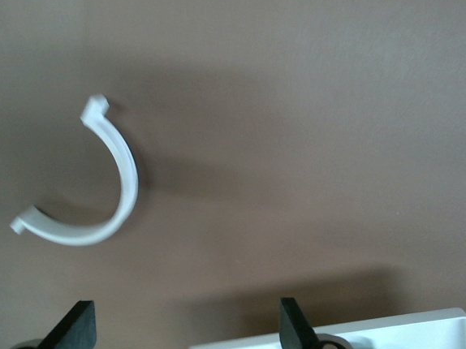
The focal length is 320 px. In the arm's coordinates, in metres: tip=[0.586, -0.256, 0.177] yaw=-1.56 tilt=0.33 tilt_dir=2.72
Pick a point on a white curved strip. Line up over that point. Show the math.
White curved strip: pixel (32, 219)
Going straight down, the gripper lands at: (222, 182)
Offset right in the image ~ -0.220 m
Offset up in the image ~ -0.048 m
Image right, in the arm's axes = (cos(yaw), sin(yaw)) = (cos(-1.56), sin(-1.56)) = (0.011, -1.000)
Image up, in the arm's axes = (-sin(yaw), cos(yaw)) = (1.000, 0.011)
Move = offset right * image right + offset up * image up = -0.220 * (0.011, -1.000) + (-0.048) * (1.000, 0.011) = (-0.050, 0.219) m
New position = tip + move = (0.586, -0.256) + (-0.050, 0.219) = (0.536, -0.037) m
Length of the move = sqrt((-0.050)**2 + 0.219**2) = 0.225 m
Lined up already (within 0.02 m)? 0.225 >= 0.02, so no
